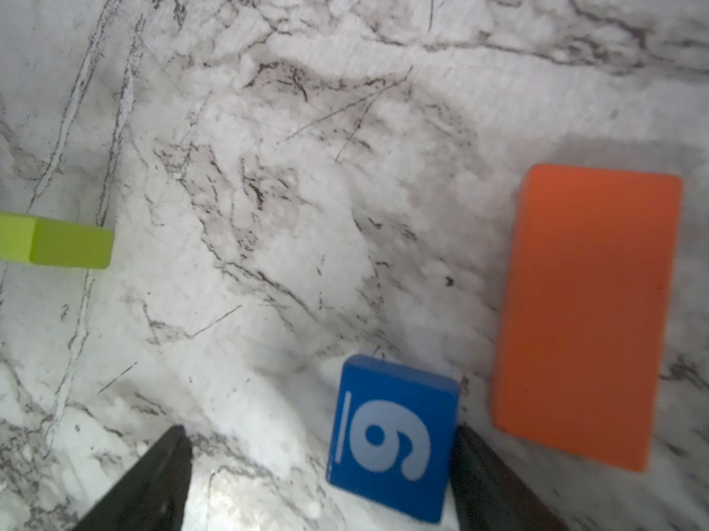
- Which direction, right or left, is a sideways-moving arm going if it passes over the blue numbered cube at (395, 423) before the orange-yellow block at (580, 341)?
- right
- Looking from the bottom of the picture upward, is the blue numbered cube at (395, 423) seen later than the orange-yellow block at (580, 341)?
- no
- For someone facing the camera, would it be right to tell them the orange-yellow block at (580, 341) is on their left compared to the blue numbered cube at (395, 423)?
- yes
